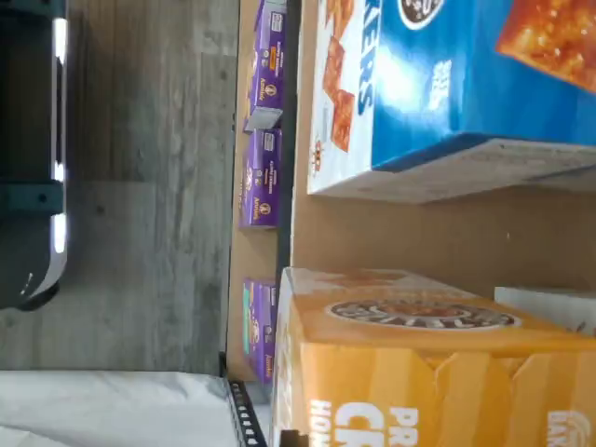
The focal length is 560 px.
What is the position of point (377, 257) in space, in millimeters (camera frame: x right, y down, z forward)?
(46, 15, 360)

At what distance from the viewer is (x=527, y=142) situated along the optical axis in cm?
15.3

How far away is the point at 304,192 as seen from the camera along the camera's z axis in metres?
0.354

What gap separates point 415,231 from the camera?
0.365m

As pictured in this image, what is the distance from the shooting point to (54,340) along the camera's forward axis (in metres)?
1.010

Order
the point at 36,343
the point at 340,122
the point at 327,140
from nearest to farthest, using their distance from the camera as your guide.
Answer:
1. the point at 340,122
2. the point at 327,140
3. the point at 36,343

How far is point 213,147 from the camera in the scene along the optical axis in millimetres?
1075

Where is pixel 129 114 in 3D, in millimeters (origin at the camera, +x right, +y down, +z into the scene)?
(-326, -221, 1045)

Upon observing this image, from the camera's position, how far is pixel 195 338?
1.060 m

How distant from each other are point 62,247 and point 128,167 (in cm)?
33.2

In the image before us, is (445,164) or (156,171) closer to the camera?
(445,164)

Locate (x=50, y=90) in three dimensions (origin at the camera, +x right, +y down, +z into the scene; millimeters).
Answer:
(-318, -178, 705)

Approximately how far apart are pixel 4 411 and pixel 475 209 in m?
0.898

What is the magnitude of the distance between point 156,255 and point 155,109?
273 millimetres

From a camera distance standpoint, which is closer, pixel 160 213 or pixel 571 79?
pixel 571 79

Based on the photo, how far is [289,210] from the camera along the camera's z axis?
379 millimetres

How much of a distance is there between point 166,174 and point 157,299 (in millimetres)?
234

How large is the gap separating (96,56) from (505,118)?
103.4 centimetres

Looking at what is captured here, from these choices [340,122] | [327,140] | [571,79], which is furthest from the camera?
[327,140]

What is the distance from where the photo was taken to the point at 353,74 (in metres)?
0.257

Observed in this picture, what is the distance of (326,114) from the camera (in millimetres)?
308

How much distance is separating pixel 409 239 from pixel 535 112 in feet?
0.726

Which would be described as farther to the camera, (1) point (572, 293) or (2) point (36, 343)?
(2) point (36, 343)
